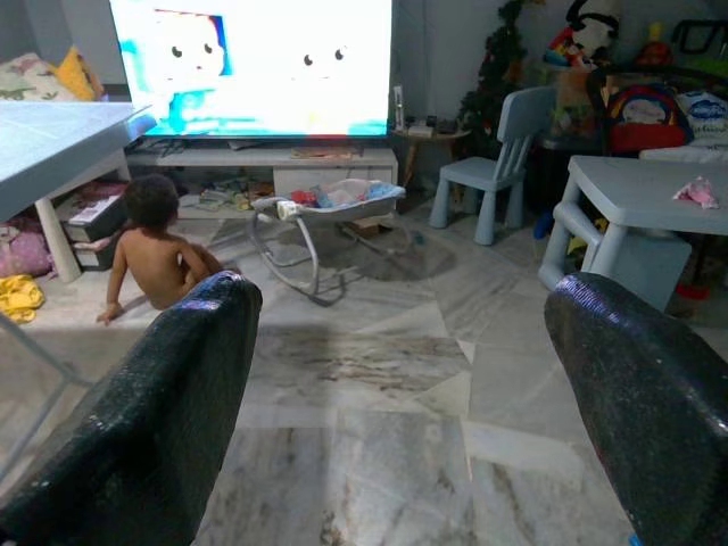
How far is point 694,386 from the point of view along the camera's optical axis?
0.204ft

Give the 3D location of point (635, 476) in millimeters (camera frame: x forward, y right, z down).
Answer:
(73, 43, 33)

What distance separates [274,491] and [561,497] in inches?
23.89

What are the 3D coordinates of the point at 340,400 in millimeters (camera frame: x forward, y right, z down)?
(1202, -60, 349)

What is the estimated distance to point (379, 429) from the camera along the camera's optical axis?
1123mm

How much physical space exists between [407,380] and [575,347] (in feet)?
4.005

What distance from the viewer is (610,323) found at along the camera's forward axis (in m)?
0.080

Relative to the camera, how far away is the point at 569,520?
93.8 centimetres

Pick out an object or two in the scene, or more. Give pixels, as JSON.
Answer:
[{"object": "person", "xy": [160, 243]}]

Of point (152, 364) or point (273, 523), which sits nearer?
point (152, 364)

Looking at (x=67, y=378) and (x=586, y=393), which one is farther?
(x=67, y=378)

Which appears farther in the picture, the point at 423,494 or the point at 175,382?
the point at 423,494

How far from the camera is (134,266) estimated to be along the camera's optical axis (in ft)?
4.769

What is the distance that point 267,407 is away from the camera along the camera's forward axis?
1.178 metres

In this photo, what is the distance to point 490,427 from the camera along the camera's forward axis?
1137mm

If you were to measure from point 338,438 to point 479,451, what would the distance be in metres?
0.330

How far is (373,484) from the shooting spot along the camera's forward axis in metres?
0.996
